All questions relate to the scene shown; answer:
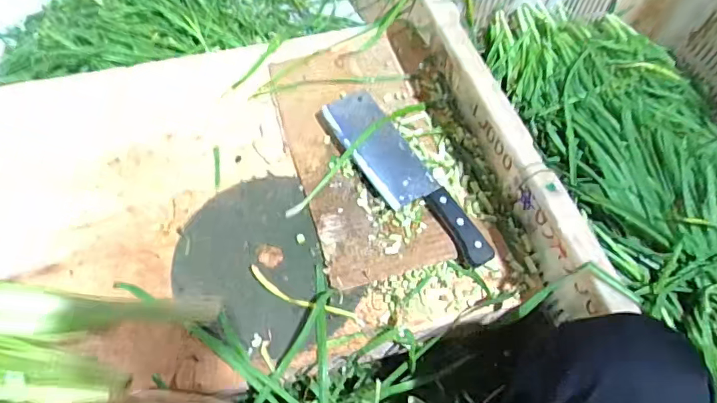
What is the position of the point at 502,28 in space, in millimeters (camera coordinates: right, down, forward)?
(195, -235, 658)

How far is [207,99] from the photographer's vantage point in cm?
63.8

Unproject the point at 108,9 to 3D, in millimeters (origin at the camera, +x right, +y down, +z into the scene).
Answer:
(-419, -321, 812)

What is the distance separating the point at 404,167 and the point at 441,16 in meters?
0.187

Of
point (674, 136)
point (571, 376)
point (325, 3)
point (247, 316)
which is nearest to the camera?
point (571, 376)

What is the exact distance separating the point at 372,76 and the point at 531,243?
30.0 centimetres

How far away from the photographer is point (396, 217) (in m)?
0.545

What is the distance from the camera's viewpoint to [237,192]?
0.571m

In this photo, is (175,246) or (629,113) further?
(629,113)

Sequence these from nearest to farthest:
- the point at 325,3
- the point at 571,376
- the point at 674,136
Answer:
the point at 571,376, the point at 674,136, the point at 325,3

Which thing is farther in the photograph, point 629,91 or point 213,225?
point 629,91

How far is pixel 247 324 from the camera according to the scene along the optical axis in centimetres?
49.1

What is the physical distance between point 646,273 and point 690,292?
0.143ft

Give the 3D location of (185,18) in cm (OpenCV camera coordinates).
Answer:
(-29.4, -31.0, 82.4)

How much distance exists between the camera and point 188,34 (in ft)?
2.746

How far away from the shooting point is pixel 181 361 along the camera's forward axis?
0.480m

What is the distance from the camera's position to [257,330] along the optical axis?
48.8cm

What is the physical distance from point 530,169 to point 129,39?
0.680 meters

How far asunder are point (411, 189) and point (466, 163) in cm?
8.7

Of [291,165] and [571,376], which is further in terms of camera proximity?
[291,165]

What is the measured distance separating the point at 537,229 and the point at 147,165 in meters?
0.460

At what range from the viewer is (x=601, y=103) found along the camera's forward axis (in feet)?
2.071

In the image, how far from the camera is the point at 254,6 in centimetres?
96.9
